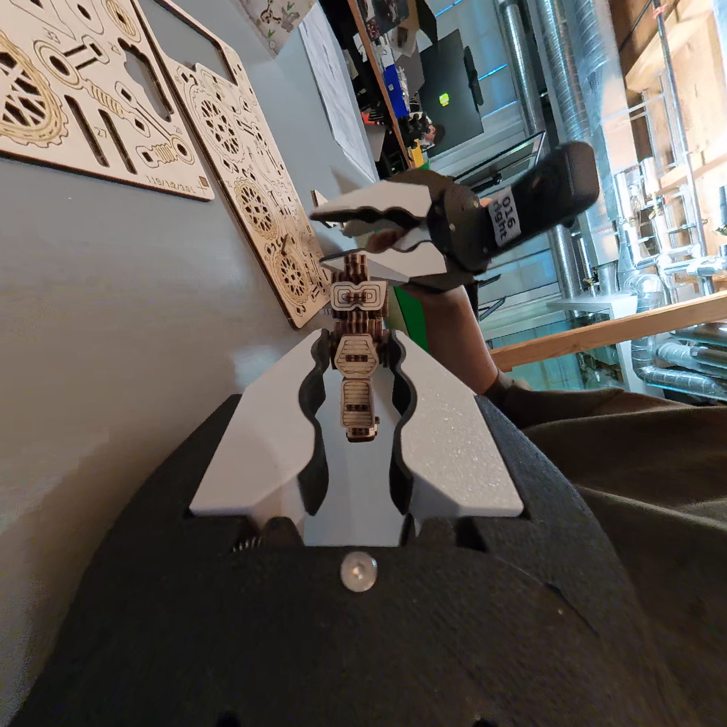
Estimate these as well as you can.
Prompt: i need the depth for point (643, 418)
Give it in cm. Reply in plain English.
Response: In camera coordinates, point (643, 418) has a depth of 30.0 cm.

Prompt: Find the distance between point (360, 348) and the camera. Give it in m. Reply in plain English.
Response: Along the camera's viewing axis, point (360, 348) is 0.128 m out.

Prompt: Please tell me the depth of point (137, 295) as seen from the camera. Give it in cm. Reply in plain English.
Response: Point (137, 295) lies at roughly 9.9 cm from the camera.

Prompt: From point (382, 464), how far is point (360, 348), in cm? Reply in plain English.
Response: Taking depth into account, point (382, 464) and point (360, 348) are 16.1 cm apart.

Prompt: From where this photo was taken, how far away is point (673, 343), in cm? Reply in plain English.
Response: Point (673, 343) lies at roughly 293.5 cm from the camera.

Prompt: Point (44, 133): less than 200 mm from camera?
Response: Yes

